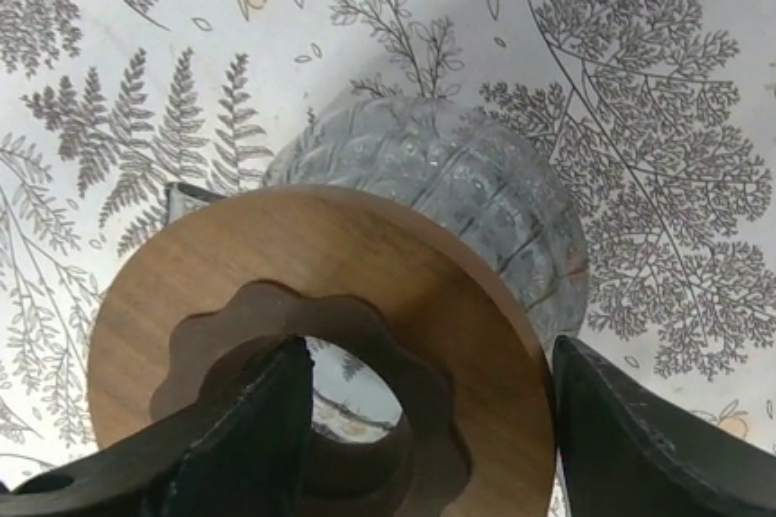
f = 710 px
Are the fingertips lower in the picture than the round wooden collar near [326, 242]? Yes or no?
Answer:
yes
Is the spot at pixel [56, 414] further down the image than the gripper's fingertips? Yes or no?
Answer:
yes
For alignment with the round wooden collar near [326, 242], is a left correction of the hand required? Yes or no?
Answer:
yes
